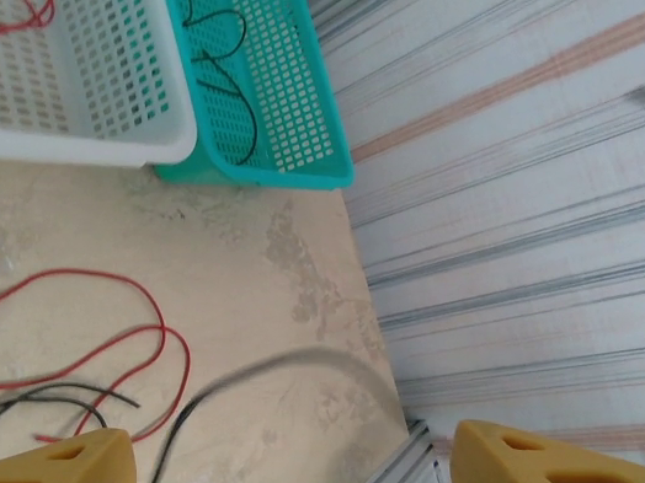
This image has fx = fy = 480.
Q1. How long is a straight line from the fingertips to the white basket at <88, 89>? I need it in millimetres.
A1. Approximately 412 mm.

